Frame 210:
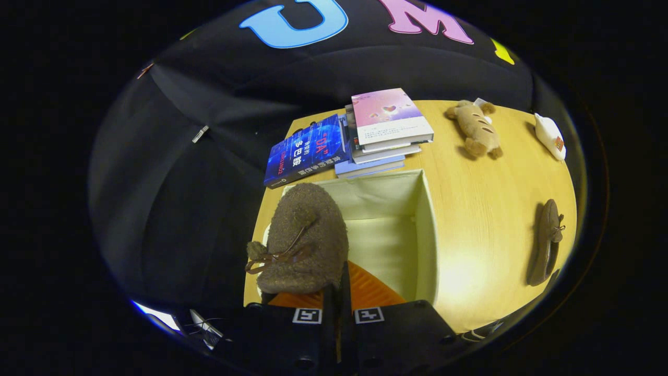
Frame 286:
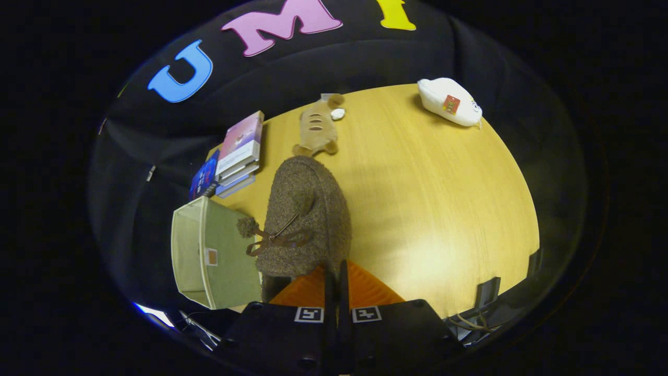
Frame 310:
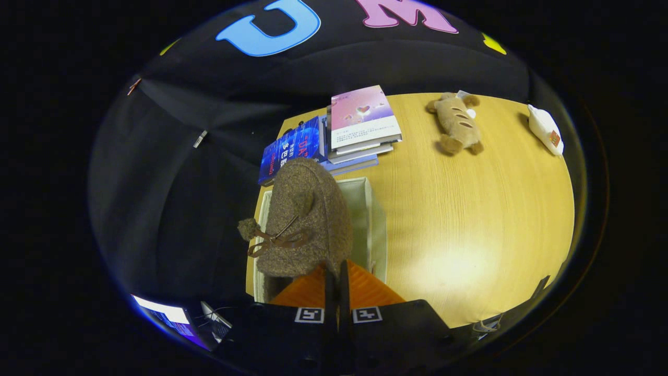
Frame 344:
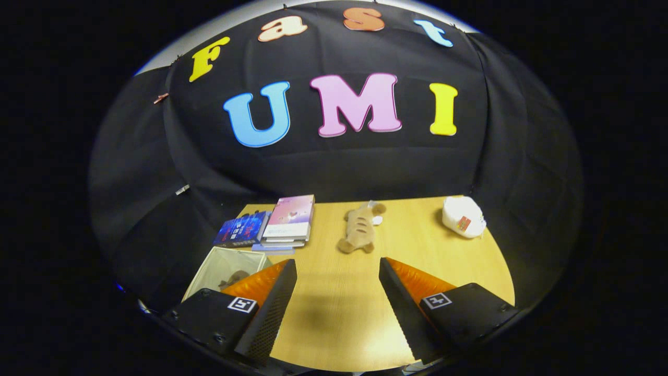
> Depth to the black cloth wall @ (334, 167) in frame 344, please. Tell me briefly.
29.8 inches from the camera.
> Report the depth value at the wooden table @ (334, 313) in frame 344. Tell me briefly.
It's roughly 13.5 inches from the lens.
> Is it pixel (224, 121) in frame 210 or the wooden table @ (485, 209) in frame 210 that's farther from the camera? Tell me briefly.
I'd go with pixel (224, 121) in frame 210.
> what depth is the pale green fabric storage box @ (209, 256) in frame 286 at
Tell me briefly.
I'd say 9.2 inches.
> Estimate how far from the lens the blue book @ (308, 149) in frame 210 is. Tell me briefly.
The camera is 17.4 inches from the blue book @ (308, 149) in frame 210.
